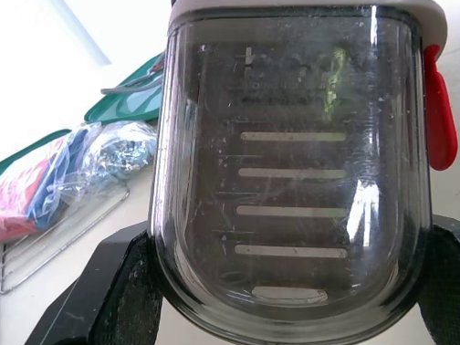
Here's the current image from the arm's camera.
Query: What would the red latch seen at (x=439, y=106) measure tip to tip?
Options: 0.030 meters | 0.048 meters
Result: 0.030 meters
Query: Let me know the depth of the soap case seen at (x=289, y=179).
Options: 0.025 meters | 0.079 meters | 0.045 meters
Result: 0.079 meters
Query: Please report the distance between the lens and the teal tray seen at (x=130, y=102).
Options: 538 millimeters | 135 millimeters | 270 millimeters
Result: 538 millimeters
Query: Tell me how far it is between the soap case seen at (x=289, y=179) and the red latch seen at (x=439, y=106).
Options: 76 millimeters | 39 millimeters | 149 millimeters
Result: 39 millimeters
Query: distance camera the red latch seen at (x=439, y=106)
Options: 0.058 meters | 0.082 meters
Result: 0.082 meters
